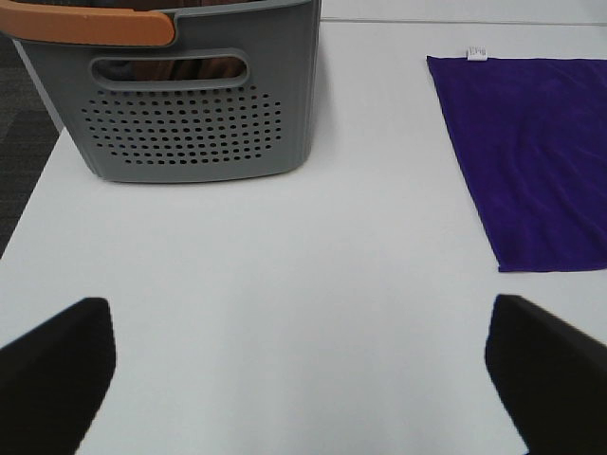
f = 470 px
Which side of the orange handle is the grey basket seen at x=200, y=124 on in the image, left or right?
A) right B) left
A)
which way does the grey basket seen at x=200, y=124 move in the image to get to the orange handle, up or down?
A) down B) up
B)
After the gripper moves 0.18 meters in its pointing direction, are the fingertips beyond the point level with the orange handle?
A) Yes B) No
B)
